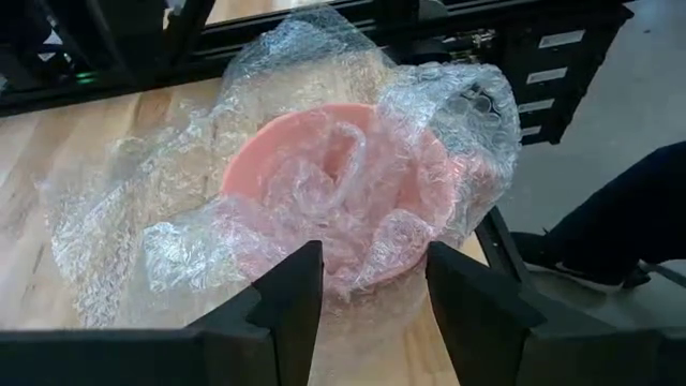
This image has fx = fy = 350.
Between the spot at pixel (643, 99) and the spot at pixel (644, 166), what's closest to the camera?
=> the spot at pixel (644, 166)
Camera-to-spot at pixel (285, 266) range?
=> approximately 8.4cm
is the camera less than 30cm away from the spot at pixel (417, 358)
=> yes
Estimate how far from the lens the spot at pixel (588, 117) is.
=> approximately 115.8cm
